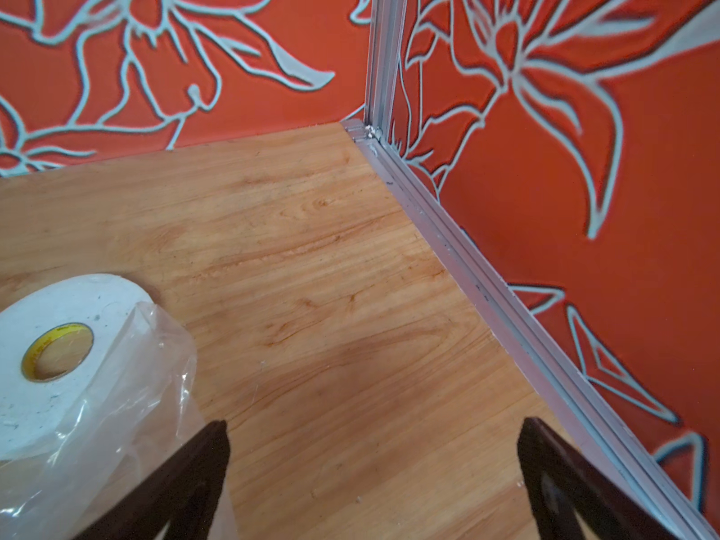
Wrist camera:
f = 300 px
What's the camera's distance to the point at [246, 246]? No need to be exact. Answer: Looks like 12 inches.
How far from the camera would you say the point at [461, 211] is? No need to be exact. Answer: I'd say 15 inches.
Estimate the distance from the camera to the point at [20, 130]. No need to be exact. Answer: Approximately 14 inches.
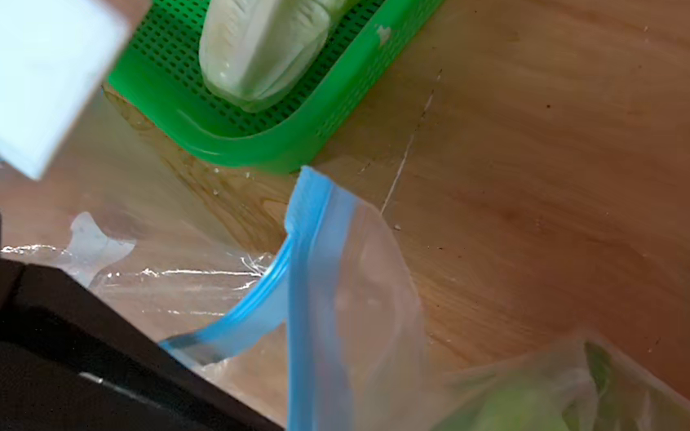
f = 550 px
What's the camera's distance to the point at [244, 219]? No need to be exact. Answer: Looks like 16 inches.
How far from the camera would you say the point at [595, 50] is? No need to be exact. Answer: I'd say 16 inches.
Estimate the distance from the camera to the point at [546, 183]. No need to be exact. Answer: Approximately 15 inches.
